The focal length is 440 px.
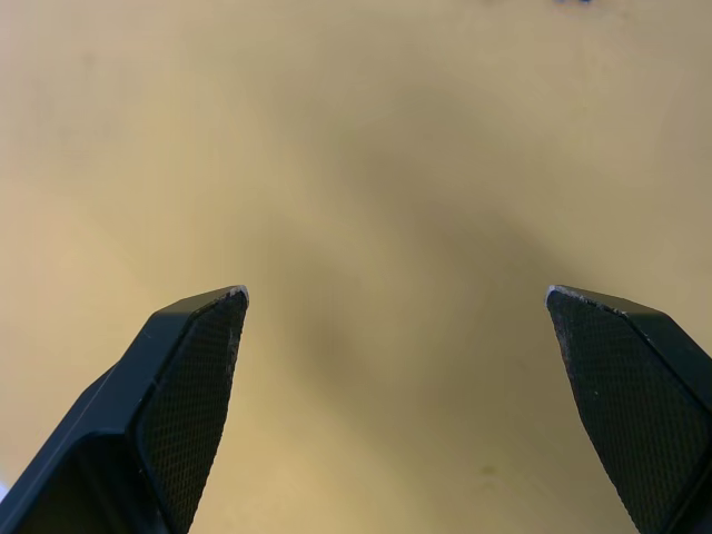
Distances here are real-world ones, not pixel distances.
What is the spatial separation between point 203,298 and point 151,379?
27mm

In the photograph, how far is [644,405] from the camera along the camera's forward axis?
68 millimetres

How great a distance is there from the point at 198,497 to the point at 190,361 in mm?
24

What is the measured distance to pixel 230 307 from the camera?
0.09 m

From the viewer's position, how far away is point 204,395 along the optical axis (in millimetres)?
75

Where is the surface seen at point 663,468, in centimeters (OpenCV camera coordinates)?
(4.6, 3.0, 6.4)

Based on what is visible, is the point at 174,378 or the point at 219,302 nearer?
the point at 174,378

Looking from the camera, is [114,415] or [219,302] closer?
[114,415]

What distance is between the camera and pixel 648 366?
6.7 cm

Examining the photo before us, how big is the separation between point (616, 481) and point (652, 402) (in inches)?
0.74

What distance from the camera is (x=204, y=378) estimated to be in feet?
0.25

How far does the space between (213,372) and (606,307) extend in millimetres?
73

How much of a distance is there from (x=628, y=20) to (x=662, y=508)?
0.622ft

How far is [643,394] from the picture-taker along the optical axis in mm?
68

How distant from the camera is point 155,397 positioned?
0.06 metres

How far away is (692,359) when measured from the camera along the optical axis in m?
0.06

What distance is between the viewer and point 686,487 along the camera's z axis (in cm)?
6.0

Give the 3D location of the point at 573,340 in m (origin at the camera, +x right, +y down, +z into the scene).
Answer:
(0.046, 0.016, 0.091)

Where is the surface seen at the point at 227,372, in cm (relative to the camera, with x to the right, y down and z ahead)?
(-2.6, 2.2, 8.9)
